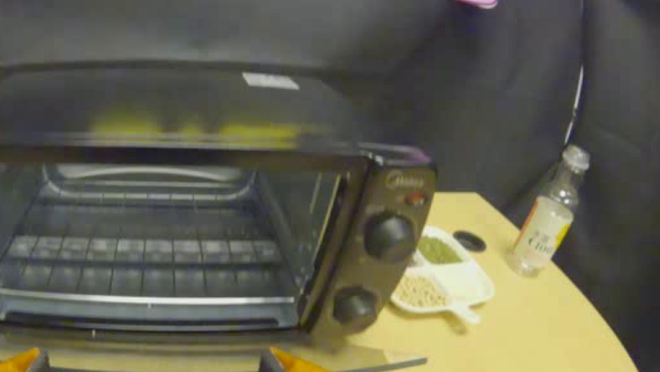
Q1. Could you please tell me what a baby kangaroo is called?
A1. A joey.

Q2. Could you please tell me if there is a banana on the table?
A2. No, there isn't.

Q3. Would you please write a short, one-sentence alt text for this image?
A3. A dark toaster oven sits on a pale yellow table beside a white divided dish and a clear bottle.

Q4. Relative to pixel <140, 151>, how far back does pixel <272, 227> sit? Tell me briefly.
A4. by 0.214 m

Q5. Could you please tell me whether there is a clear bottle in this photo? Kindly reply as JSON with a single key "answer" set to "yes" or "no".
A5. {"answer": "yes"}

